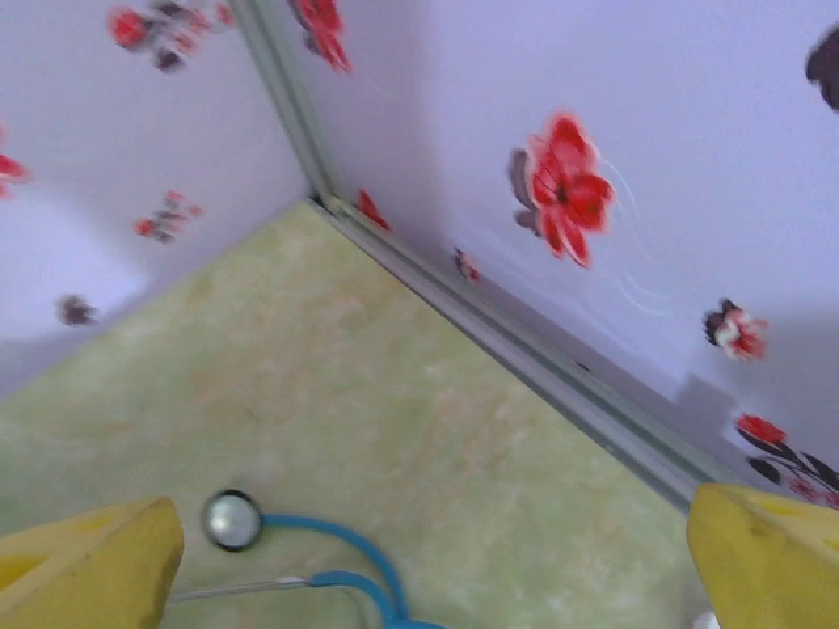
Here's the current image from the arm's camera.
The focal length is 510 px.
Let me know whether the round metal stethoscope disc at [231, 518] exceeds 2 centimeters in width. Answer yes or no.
Yes.

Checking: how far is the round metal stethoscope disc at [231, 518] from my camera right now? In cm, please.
37.3

